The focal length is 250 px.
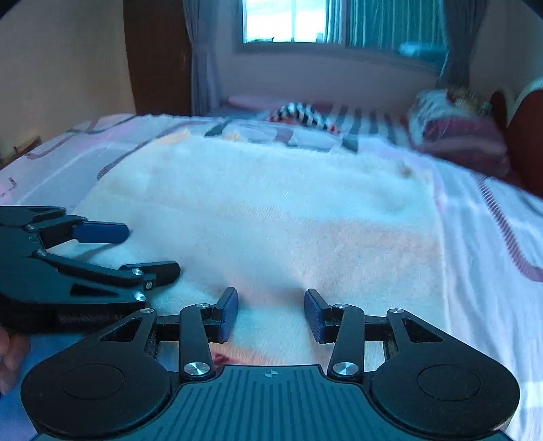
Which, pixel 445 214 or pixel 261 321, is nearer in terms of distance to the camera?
pixel 261 321

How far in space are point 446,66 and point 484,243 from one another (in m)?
1.744

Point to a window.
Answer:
[305,20]

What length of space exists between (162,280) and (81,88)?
2609 millimetres

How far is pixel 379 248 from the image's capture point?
18.4 cm

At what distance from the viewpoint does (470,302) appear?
0.474ft

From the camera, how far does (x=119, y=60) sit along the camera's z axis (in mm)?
1771

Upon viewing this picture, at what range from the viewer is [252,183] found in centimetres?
25.8

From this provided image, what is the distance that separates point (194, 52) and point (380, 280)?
7.072 feet

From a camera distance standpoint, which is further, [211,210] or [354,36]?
[354,36]

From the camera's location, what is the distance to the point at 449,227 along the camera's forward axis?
21.0 cm

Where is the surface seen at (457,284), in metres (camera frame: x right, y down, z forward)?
(0.148, 0.040, 0.159)

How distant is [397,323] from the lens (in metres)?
0.076

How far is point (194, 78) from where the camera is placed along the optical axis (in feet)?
5.580

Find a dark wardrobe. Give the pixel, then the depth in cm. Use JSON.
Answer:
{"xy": [156, 54], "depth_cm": 173.0}

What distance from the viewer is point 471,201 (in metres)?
0.247

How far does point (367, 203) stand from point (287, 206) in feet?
0.255

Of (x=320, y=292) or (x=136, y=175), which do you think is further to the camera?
(x=136, y=175)

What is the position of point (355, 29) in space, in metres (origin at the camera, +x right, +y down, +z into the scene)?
(0.606, -1.487, 1.303)
